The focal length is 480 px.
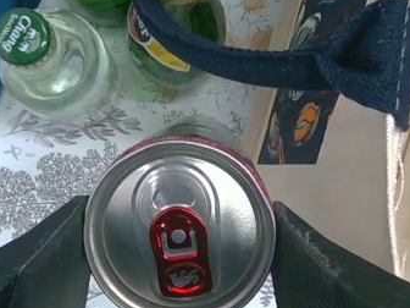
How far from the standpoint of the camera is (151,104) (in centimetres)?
38.7

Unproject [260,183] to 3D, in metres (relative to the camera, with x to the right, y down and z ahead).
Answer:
(0.014, 0.008, 0.127)

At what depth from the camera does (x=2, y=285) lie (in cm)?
8.0

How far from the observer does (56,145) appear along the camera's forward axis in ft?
1.250

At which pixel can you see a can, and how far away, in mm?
[178, 222], 124 mm

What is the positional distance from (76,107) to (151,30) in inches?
3.37

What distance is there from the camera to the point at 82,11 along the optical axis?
0.337 m

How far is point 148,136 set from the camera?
387 millimetres

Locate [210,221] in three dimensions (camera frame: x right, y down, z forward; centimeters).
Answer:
(0.1, 1.8, 12.5)

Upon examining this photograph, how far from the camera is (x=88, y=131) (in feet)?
1.257

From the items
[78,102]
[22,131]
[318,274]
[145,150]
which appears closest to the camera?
[318,274]

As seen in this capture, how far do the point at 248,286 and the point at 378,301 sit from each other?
0.057 metres

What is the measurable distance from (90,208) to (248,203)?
0.041 metres

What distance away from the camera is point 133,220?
12.5 centimetres

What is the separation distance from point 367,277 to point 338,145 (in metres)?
0.137

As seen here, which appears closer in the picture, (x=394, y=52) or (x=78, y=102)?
(x=394, y=52)

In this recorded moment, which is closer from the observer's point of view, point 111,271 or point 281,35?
point 111,271

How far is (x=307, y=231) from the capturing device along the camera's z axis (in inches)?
4.58
